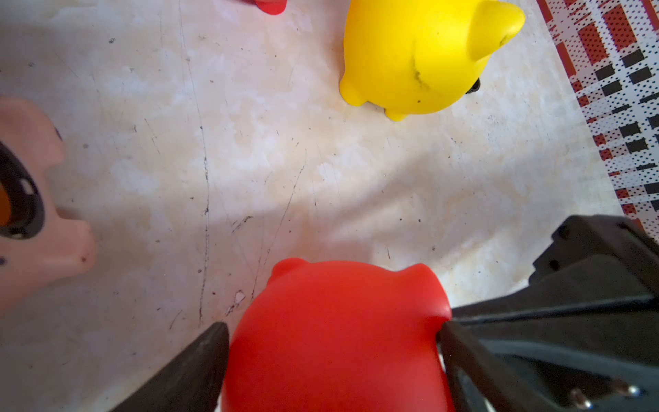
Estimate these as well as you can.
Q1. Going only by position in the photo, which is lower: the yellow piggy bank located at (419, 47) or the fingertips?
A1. The fingertips are lower in the photo.

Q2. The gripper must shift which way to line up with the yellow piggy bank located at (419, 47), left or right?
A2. From what I can see, right.

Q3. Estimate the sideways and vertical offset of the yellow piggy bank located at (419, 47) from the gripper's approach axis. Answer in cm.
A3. The gripper should go 6 cm to the right and 10 cm up.

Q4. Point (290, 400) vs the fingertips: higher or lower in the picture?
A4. Point (290, 400) is lower in the picture.

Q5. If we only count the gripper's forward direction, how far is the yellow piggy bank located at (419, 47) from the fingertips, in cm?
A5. Around 11 cm to go.

